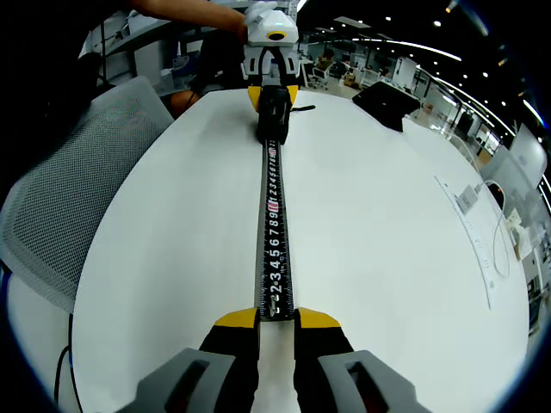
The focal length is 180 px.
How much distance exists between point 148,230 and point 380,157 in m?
0.364

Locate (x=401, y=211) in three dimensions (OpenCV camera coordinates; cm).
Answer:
(16.5, -1.1, 20.3)

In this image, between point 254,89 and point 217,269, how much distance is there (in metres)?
0.273

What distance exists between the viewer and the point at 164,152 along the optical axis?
246mm

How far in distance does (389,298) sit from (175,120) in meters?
0.504

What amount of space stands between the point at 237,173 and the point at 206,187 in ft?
0.139

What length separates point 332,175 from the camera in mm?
229

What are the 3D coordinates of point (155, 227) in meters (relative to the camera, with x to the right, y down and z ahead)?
(-0.130, 0.009, 0.162)

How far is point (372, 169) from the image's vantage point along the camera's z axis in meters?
0.251

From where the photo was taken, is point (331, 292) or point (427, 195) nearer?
point (331, 292)

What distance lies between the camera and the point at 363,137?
322mm

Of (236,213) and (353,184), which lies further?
(353,184)

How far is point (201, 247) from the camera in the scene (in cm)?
15.5

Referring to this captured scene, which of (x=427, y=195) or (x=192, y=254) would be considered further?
(x=427, y=195)

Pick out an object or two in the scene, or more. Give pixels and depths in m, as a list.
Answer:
- blade (275, 228): 0.161 m

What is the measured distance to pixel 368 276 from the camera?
149 mm

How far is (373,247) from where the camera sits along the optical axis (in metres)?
0.168

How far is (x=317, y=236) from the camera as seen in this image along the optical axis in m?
0.171
